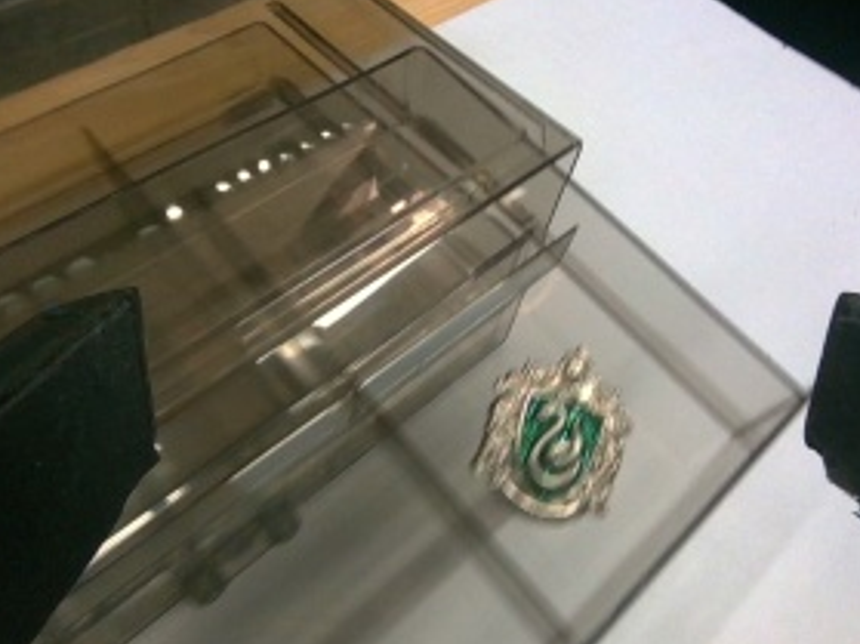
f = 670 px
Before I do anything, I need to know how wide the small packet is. This photo doesn't show any small packet.
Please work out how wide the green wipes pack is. I don't see the green wipes pack anywhere in the frame.
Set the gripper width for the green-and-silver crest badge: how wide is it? That'd be about 4.9 centimetres.
